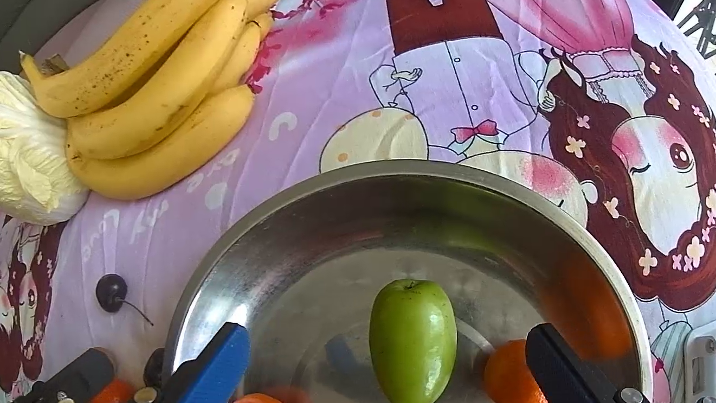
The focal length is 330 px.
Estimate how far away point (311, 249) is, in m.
0.16
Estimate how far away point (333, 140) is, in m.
0.19
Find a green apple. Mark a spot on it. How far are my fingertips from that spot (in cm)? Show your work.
Where the fingertips would meet: at (387, 319), depth ≈ 12.9 cm
Green apple: at (413, 328), depth ≈ 12.4 cm
Forward = object depth − fingertip depth = 12.4 − 12.9 = -0.5 cm
Right of the fingertips ≈ 1.0 cm
Down from the fingertips ≈ 0.2 cm
Distance = √(forward² + right² + down²) = √((-0.5)² + 1.0² + 0.2²) = 1.1 cm
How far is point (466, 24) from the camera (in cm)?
20.6
